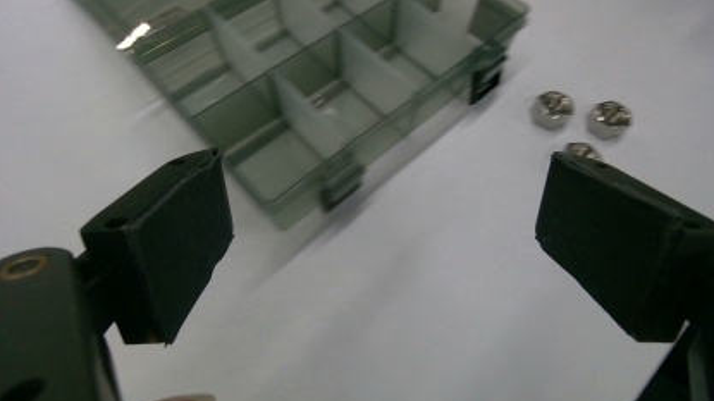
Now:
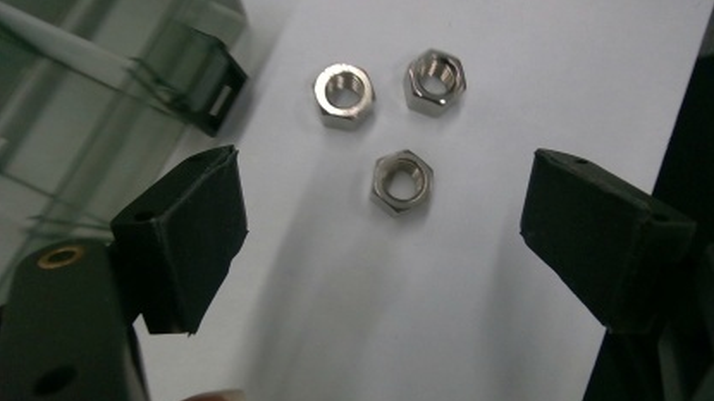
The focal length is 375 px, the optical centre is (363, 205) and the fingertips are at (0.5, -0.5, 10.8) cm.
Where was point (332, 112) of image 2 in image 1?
[547, 111]
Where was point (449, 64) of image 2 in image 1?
[621, 111]
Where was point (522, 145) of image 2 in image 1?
[657, 171]
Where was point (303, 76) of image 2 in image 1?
[528, 94]
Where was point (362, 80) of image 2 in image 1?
[568, 101]
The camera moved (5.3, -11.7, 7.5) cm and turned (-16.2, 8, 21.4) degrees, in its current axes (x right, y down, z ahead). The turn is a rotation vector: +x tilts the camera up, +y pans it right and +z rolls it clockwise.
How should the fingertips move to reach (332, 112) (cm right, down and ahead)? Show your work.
In image 1: (547, 111)
Lens distortion: small
With the camera's turn undone = (547, 111) rotated by (16.2, -8, -21.4) degrees = (437, -63)
Shift in y = -63 − 112 = -175 px
Pixels from centre = -63 − 205 = -268 px
Depth = (focal length × move down − pixels from centre × move ahead) / shift = (375 × (-11.7) − (-268) × 7.5) / (-175) = (-4387.5 − (-2010)) / (-175) = -2377.5 / (-175) = 13.6 cm
Right of the camera = (x − centre x) × depth / focal length = (332 − 363) × 13.6 / 375 = -1.1 cm
Down from the camera = (y − centre y) × depth / focal length = (112 − 205) × 13.6 / 375 = -3.4 cm
Offset = (right, down, depth) − fingertips = (-1.1, -3.4, 13.6) − (0.5, -0.5, 10.8) = (-1.6, -2.9, 2.8) cm
Between the fingers? no
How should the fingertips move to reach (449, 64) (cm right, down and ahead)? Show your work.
In image 1: (621, 111)
Lens distortion: small
With the camera's turn undone = (621, 111) rotated by (16.2, -8, -21.4) degrees = (509, -88)
Shift in y = -88 − 64 = -152 px
Pixels from centre = -88 − 205 = -293 px
Depth = (focal length × move down − pixels from centre × move ahead) / shift = (375 × (-11.7) − (-293) × 7.5) / (-152) = (-4387.5 − (-2197.5)) / (-152) = -2190 / (-152) = 14.4 cm
Right of the camera = (x − centre x) × depth / focal length = (449 − 363) × 14.4 / 375 = 3.3 cm
Down from the camera = (y − centre y) × depth / focal length = (64 − 205) × 14.4 / 375 = -5.4 cm
Offset = (right, down, depth) − fingertips = (3.3, -5.4, 14.4) − (0.5, -0.5, 10.8) = (2.8, -4.9, 3.6) cm
Between the fingers? no
